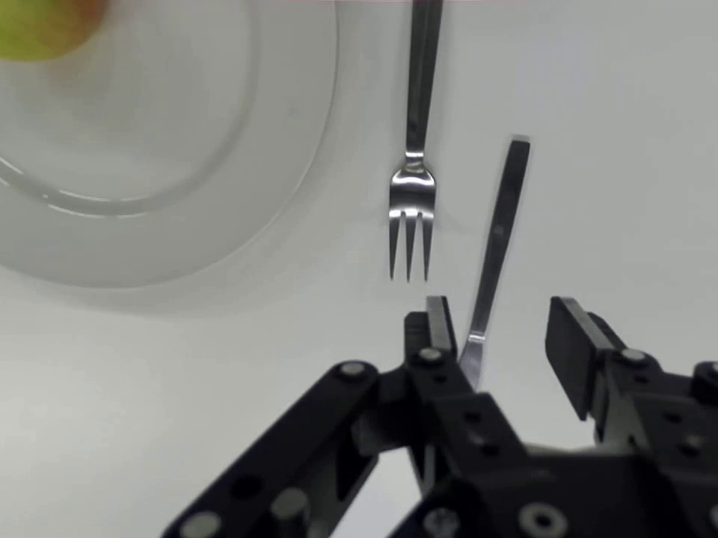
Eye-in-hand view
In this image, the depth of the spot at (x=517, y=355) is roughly 29.3 cm.
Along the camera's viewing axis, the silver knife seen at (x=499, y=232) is 27.1 cm out.
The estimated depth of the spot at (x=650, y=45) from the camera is 23.4 cm.
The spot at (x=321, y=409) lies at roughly 10.5 cm from the camera.
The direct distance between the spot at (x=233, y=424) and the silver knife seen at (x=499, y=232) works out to 20.3 cm.
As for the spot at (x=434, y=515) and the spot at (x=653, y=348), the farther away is the spot at (x=653, y=348).
